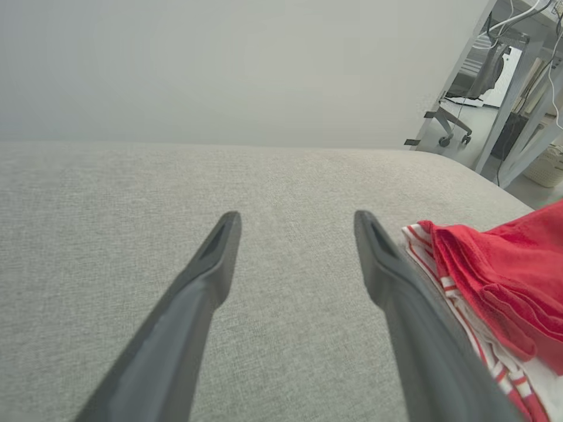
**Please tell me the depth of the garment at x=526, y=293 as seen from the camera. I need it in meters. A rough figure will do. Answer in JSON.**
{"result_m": 0.23}

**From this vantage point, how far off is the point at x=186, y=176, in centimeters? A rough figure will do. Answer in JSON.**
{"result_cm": 30}

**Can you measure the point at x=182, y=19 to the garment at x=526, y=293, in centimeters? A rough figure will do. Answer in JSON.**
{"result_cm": 60}

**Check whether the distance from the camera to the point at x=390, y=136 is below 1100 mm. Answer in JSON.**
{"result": true}

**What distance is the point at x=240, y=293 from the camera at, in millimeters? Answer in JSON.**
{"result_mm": 205}

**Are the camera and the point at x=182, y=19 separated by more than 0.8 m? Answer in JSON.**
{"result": false}

